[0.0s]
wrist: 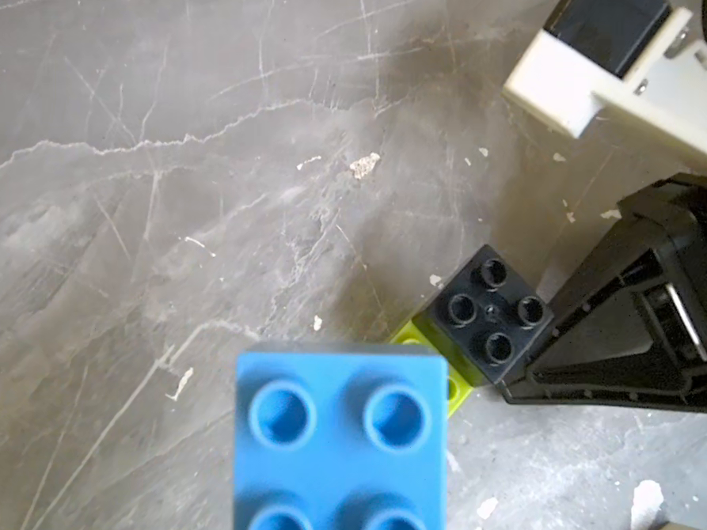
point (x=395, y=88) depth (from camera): 10.1 in.
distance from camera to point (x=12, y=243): 8.3 in.
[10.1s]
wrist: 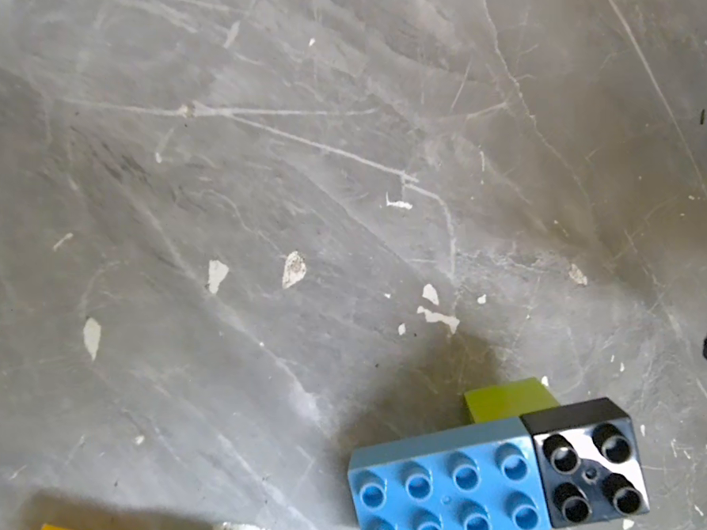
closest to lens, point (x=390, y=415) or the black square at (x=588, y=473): The black square at (x=588, y=473).
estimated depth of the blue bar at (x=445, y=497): 7.0 in.
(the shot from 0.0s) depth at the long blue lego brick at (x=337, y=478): 3.0 in.
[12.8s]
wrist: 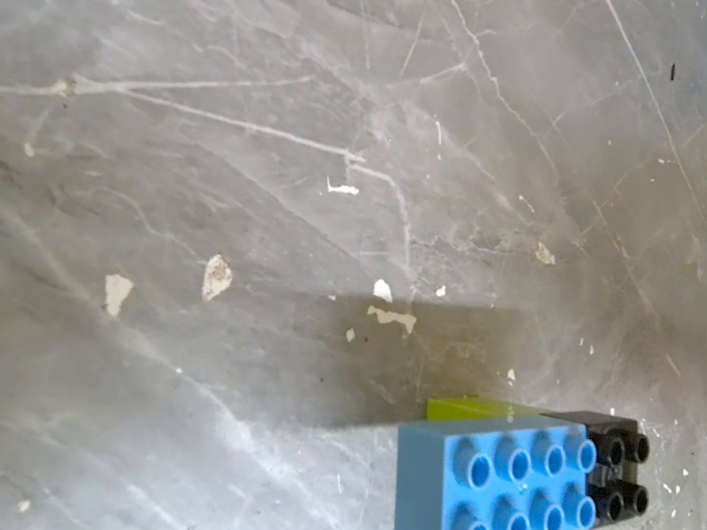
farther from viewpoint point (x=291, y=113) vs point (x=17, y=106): Point (x=291, y=113).
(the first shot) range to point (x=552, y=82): 6.4 in.
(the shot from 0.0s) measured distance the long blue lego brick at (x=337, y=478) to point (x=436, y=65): 9.0 in.
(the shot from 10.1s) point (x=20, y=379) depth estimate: 5.7 in.
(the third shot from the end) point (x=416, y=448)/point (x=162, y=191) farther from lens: Point (x=162, y=191).
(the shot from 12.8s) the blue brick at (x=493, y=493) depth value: 5.7 in.
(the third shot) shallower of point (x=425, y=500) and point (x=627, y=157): Point (x=425, y=500).
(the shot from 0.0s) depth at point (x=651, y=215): 7.4 in.
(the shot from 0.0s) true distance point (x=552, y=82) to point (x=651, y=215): 2.4 in.
